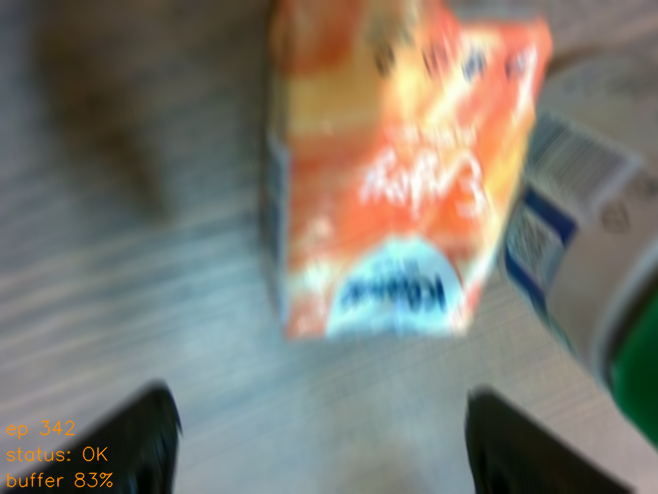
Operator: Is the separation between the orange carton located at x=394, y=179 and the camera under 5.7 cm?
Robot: no
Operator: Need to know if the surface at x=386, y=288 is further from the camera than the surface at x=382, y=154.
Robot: yes
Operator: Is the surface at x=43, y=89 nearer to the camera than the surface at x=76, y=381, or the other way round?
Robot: the surface at x=43, y=89
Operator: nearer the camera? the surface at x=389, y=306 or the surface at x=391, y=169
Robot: the surface at x=391, y=169
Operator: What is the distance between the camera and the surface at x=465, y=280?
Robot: 10.7 cm
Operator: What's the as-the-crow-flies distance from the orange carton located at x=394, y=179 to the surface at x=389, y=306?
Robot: 3.4 cm
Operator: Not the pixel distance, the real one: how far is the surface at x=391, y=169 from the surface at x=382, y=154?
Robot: 0.4 cm
